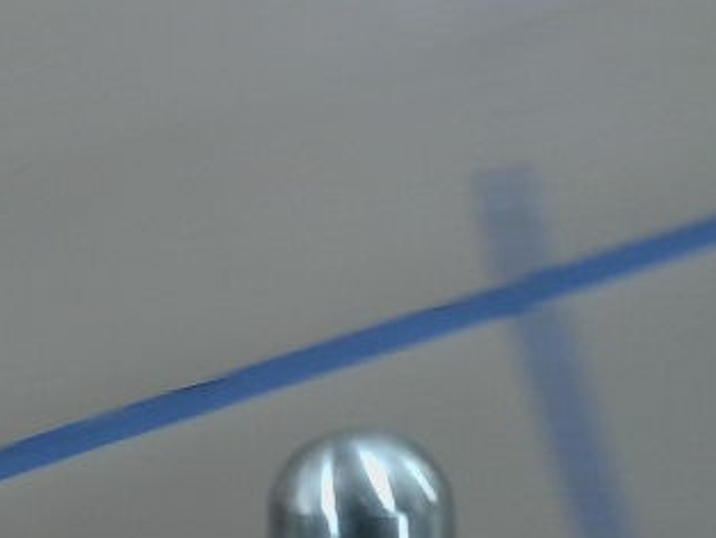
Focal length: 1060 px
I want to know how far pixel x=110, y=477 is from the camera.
300 millimeters.
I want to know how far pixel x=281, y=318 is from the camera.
316 millimeters.
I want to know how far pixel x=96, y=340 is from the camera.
307 millimeters.
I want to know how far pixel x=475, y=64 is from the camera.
339 millimeters.
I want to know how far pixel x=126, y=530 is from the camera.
298 millimeters.
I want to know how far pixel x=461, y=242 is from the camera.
329 millimeters.
